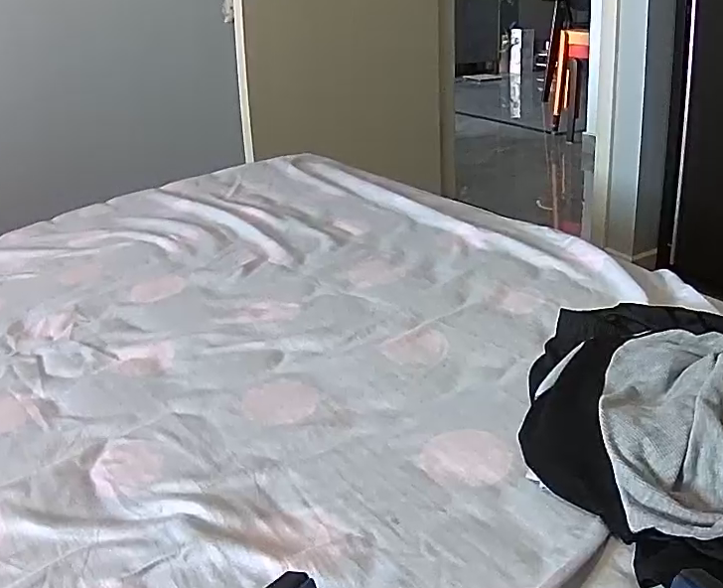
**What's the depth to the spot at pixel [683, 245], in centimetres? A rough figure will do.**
184

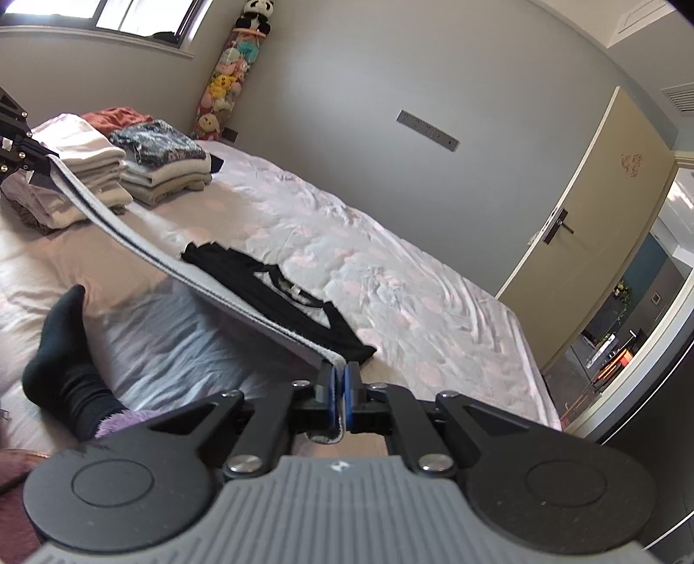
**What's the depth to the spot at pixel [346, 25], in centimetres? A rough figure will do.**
169

